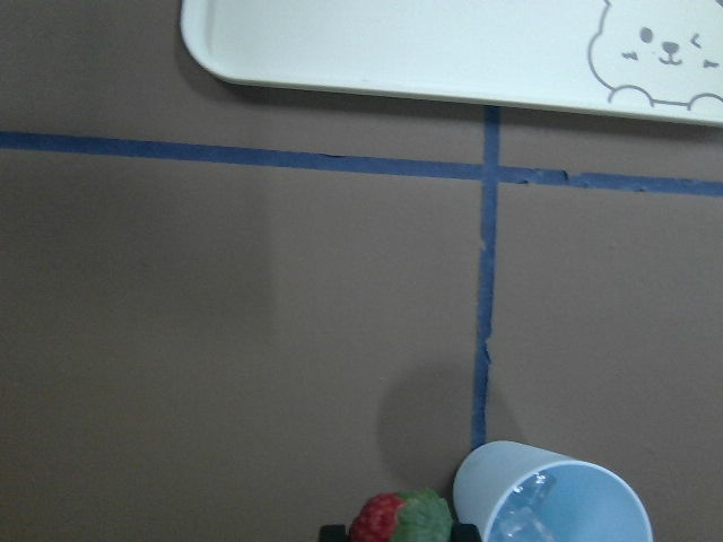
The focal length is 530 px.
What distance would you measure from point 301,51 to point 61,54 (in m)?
0.14

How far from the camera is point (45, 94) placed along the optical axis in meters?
0.30

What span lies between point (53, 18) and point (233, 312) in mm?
200

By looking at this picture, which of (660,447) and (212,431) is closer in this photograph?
(212,431)

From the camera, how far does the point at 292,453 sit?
29.8 cm

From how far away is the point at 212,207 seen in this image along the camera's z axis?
0.996 feet

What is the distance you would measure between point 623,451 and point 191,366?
0.26 meters

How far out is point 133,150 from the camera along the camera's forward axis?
0.989 ft

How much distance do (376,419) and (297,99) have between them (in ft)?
0.64

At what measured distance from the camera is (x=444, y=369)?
31.0cm

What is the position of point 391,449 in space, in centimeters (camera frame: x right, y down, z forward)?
(1.7, 10.2, 30.3)

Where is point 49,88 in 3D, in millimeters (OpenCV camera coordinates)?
(-179, -106, 299)

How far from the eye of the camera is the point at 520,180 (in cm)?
32.3

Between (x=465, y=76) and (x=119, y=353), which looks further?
(x=465, y=76)

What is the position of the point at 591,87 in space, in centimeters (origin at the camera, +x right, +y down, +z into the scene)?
(14.5, -11.8, 33.1)

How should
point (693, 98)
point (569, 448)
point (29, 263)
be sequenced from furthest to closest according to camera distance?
point (693, 98) → point (569, 448) → point (29, 263)

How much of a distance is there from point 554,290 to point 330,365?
143 mm

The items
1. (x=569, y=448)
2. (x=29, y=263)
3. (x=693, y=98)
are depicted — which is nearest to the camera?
(x=29, y=263)

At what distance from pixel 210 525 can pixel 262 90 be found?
0.821ft

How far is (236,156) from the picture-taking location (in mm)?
307

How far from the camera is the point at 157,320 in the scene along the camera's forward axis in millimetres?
296

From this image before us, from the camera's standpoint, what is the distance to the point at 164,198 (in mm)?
301

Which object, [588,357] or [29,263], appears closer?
[29,263]
